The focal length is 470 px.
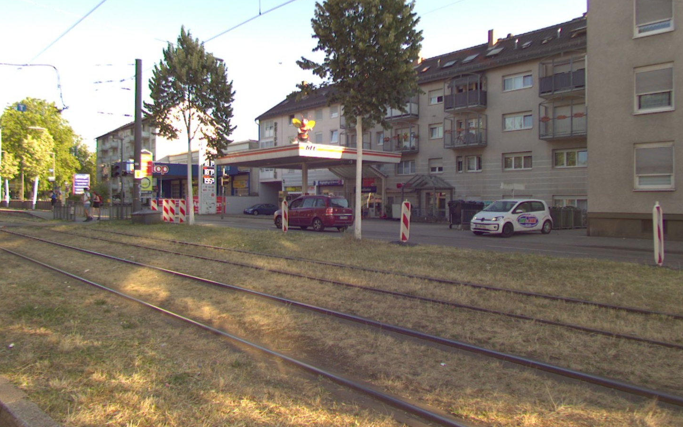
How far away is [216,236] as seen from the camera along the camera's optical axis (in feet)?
53.3

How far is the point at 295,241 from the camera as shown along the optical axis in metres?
14.3

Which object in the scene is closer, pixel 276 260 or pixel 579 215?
pixel 276 260

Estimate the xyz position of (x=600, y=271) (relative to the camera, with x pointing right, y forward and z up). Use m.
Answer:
(4.62, 8.67, -1.00)

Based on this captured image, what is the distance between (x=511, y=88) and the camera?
36.1 m

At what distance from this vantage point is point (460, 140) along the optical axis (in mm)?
38978

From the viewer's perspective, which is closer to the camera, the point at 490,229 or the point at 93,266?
the point at 93,266

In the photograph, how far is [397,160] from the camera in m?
40.0

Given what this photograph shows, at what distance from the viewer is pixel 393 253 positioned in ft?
37.0

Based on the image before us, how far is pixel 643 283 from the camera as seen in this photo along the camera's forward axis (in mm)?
7573

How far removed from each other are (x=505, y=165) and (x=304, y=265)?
3124 cm

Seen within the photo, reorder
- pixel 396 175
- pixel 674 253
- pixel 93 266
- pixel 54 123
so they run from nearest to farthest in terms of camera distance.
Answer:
pixel 93 266, pixel 674 253, pixel 396 175, pixel 54 123

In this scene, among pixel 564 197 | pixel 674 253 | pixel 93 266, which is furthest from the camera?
pixel 564 197

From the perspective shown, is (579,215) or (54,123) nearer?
(579,215)

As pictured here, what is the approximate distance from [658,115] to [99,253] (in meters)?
18.6

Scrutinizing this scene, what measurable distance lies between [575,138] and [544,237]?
57.4ft

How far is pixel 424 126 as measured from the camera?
41.6m

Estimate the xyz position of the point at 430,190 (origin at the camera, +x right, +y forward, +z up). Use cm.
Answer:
(773, 4130, 201)

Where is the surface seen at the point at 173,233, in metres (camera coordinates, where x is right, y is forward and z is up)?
(-6.47, 18.07, -0.72)

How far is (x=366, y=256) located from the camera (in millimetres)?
10950

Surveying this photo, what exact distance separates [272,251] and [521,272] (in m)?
6.43

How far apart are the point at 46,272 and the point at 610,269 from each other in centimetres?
1053

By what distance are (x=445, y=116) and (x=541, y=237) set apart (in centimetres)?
2339
